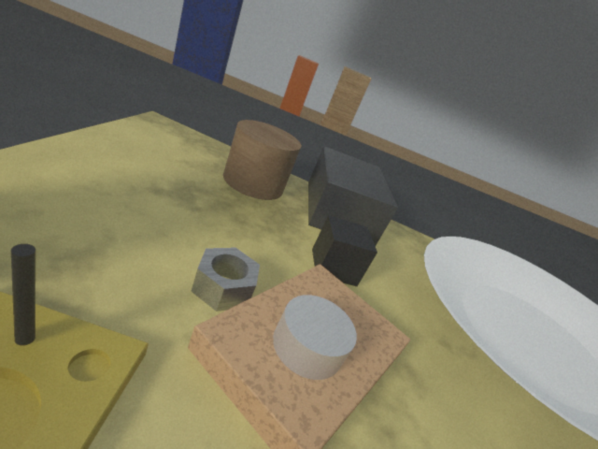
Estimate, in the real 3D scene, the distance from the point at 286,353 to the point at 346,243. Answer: 3.8 inches.
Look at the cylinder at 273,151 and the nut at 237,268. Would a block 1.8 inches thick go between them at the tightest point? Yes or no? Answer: Yes.
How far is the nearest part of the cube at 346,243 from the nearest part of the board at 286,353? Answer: 0.3 inches.
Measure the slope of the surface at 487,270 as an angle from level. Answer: 25°.
